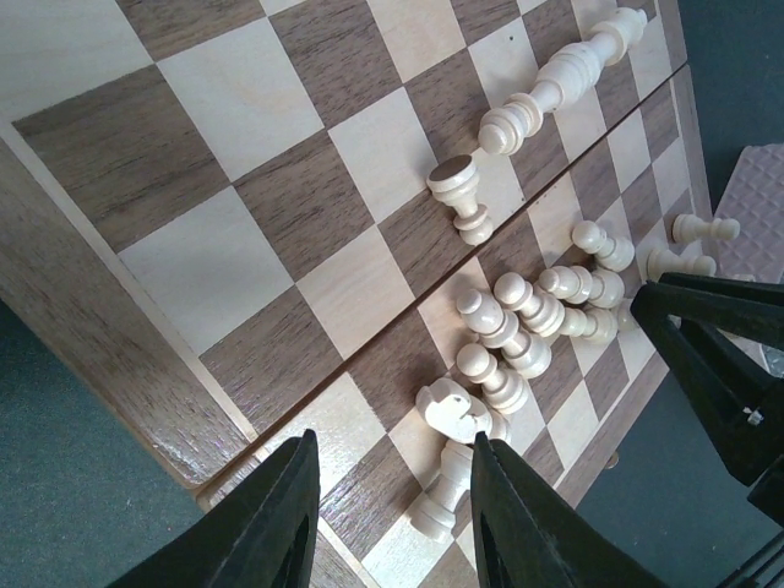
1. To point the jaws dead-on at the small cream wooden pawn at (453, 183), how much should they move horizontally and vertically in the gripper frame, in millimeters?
right 16 millimetres; up 40 millimetres
